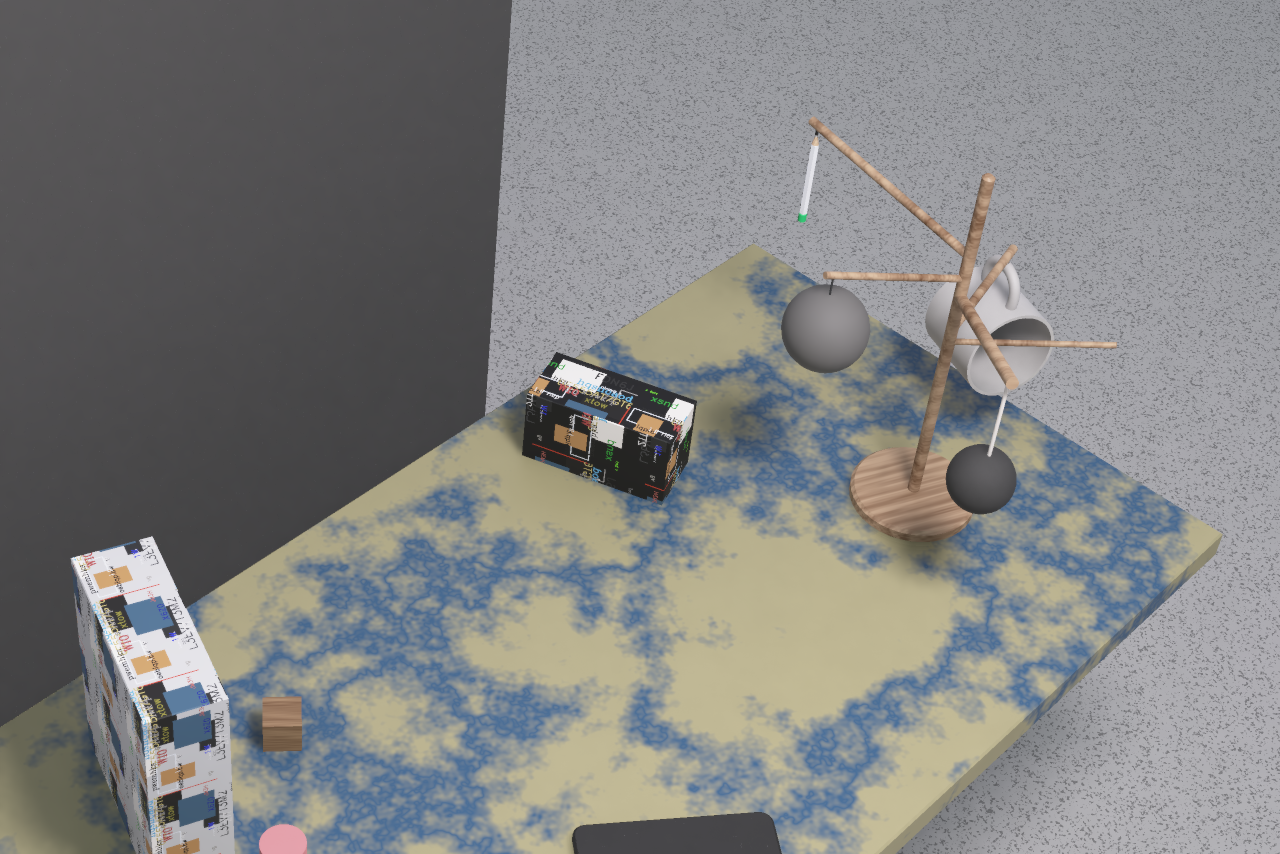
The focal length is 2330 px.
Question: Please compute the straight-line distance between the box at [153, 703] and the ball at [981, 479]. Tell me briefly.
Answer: Approximately 0.68 metres.

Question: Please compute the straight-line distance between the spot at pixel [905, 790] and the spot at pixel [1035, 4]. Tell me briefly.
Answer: Approximately 2.32 metres.

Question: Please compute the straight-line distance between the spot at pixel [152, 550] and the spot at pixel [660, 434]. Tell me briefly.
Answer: Approximately 0.50 metres.

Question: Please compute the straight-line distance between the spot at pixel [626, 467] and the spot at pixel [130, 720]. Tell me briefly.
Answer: Approximately 0.58 metres.

